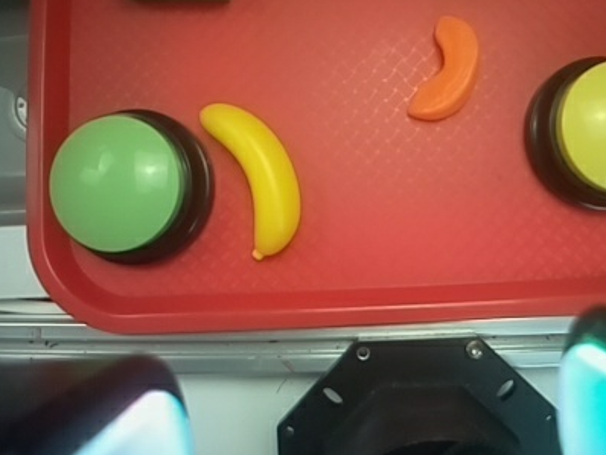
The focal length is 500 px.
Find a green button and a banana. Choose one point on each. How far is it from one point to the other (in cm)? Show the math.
Green button: at (118, 169), depth ≈ 25.5 cm
Banana: at (236, 128), depth ≈ 27.8 cm
Difference across the image ≈ 6.1 cm
Depth difference = 27.8 − 25.5 = 2.3 cm
Straight-line distance = √(difference across the image² + depth difference²) = √(6.1² + 2.3²) = 6.5 cm
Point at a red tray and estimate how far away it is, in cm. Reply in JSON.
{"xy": [431, 222], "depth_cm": 29.7}
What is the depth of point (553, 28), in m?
0.303
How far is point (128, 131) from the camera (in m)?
0.258
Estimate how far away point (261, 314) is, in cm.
28.4
